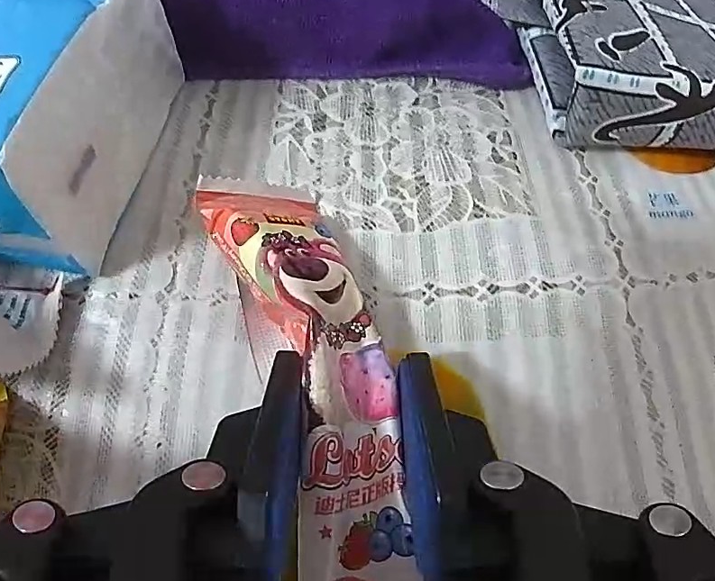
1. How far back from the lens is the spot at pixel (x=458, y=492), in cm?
7.5
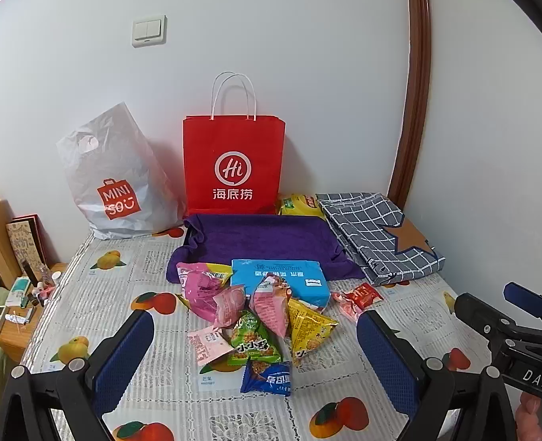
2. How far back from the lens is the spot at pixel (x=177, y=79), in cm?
51.4
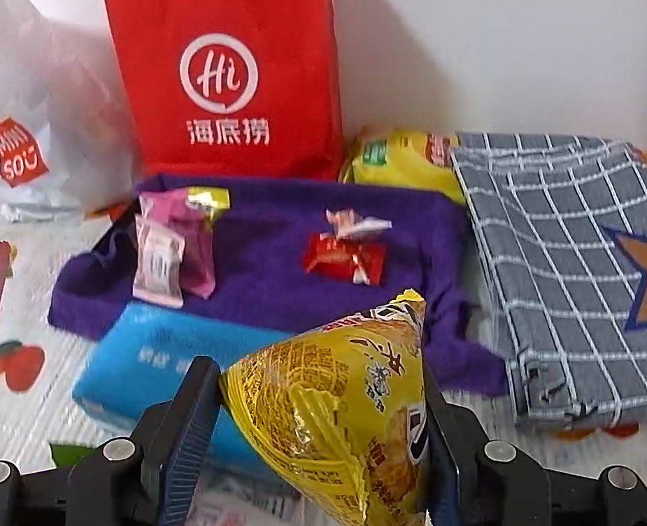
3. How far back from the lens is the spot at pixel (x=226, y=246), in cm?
42.0
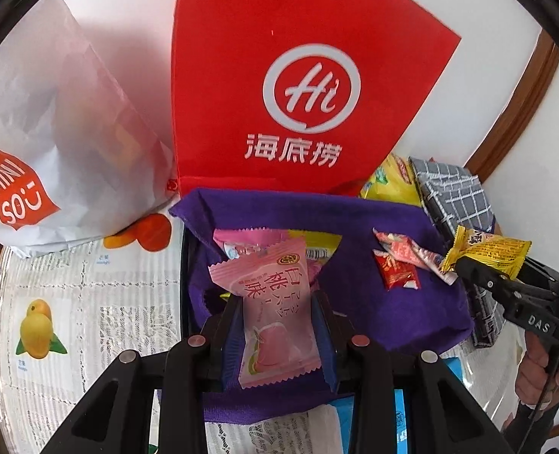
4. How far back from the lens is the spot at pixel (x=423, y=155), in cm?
42.1
